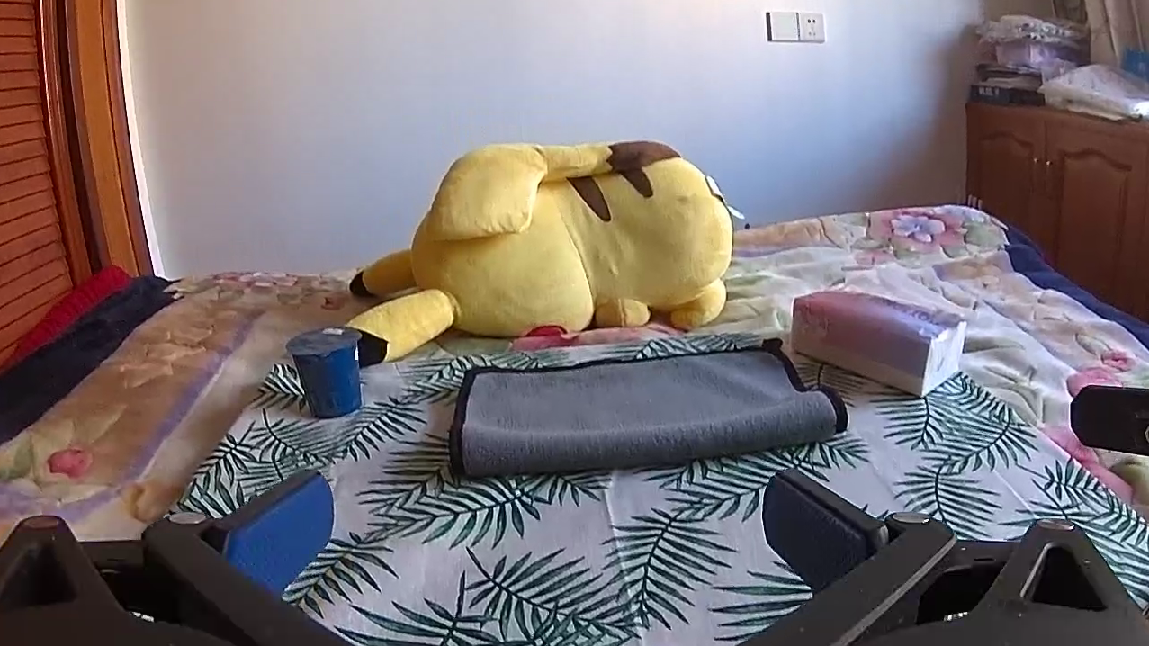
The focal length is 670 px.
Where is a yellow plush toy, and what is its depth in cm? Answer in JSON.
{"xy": [578, 238], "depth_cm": 78.0}
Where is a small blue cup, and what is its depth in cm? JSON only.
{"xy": [327, 373], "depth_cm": 56.0}
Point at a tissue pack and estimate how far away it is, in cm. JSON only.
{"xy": [880, 339], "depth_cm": 55.2}
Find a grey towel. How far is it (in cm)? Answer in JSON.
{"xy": [641, 414], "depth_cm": 52.8}
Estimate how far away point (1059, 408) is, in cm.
50.4
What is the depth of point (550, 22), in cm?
165.5
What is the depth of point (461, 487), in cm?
46.3
